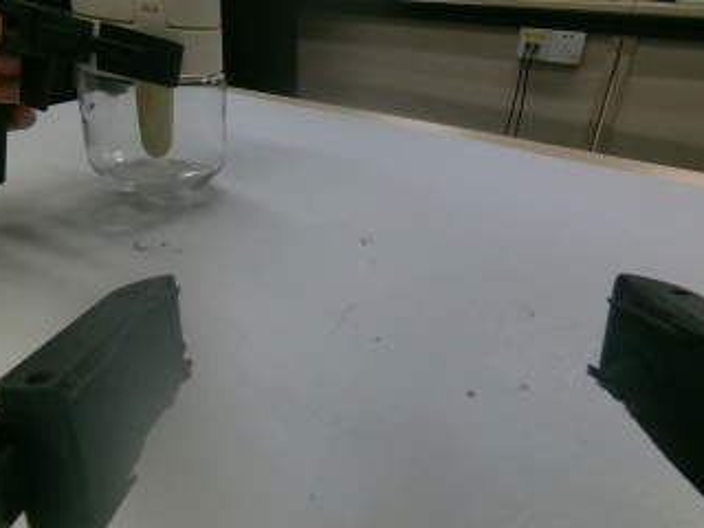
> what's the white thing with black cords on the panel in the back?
it's a power outlet.
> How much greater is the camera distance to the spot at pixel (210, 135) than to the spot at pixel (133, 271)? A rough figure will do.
2 inches
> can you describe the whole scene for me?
the view looks across a white tabletop with some dark scuffs and specks, framed by two dark gripper fingers at the lower left and right. at the upper left, a clear glass container with a cream top has a pale yellowish rod hanging down inside it, with a black gripper-like part in front. behind the table there's a beige panel with a white power outlet and black cords plugged in.
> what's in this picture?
a robot gripper's two dark fingers reach over a scuffed white table, with a clear glass container with a cream-colored top standing near the far left.
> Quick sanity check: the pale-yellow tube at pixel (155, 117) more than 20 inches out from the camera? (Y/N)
N
